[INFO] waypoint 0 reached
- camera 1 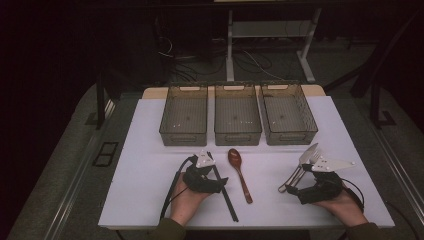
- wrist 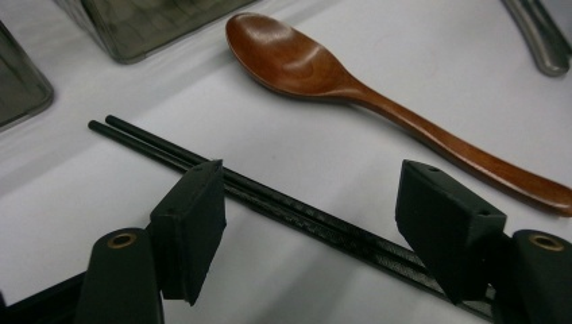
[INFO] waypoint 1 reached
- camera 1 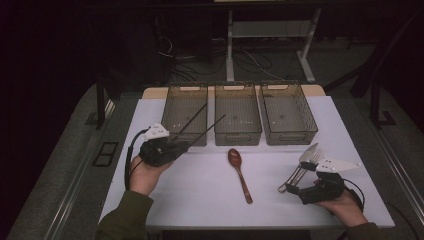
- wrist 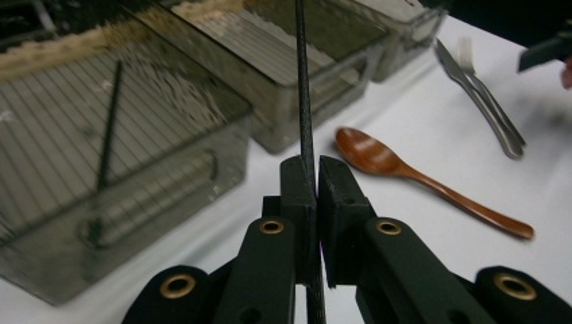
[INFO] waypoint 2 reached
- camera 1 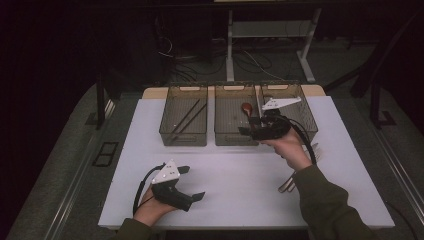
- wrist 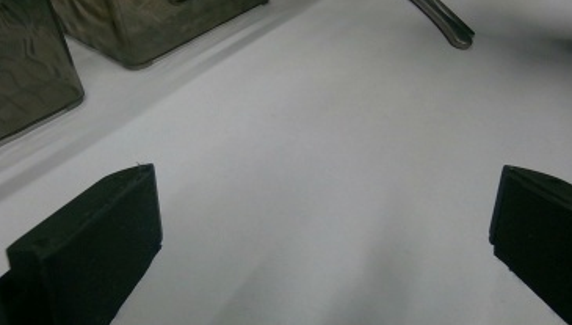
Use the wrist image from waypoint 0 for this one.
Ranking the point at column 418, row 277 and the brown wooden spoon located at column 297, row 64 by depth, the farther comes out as the brown wooden spoon located at column 297, row 64.
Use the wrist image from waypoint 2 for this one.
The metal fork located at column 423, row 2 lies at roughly 0.31 metres from the camera.
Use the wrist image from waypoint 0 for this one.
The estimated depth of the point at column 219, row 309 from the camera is 0.10 metres.
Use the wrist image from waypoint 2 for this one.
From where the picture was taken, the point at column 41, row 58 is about 0.16 metres away.
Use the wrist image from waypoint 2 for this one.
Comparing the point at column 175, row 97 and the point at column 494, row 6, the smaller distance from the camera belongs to the point at column 175, row 97.
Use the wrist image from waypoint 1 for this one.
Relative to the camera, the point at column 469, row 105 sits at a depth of 0.35 metres.
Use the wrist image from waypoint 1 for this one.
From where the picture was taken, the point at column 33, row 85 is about 0.28 metres away.
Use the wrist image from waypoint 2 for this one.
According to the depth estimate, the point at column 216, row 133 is 0.18 metres from the camera.
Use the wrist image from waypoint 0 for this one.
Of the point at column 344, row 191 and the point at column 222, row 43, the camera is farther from the point at column 222, row 43.
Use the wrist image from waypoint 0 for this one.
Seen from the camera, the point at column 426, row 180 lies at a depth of 0.08 metres.
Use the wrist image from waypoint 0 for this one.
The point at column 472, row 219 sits 0.06 metres from the camera.
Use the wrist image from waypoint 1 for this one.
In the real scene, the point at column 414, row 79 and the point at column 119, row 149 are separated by 0.34 metres, point to point.
